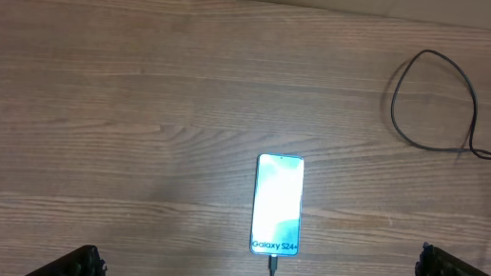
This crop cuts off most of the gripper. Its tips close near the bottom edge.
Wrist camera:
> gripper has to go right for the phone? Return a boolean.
true
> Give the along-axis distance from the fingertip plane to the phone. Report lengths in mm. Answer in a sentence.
The phone lies ahead of the gripper tips, along the gripper axis, by 342 mm.
